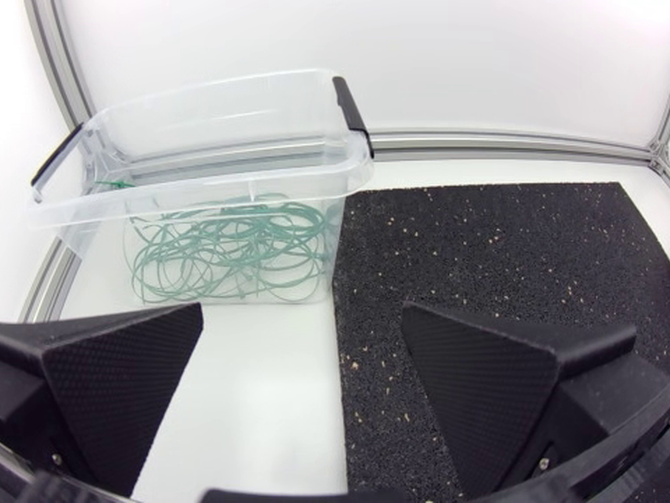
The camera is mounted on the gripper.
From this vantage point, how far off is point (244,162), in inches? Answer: 17.9
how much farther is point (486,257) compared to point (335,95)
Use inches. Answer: 4.0
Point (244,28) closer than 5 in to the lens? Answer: Nope.
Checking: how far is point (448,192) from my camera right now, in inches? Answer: 16.0
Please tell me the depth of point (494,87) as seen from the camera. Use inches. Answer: 16.8
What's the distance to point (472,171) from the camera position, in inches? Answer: 18.1
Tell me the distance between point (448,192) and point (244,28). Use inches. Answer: 13.9
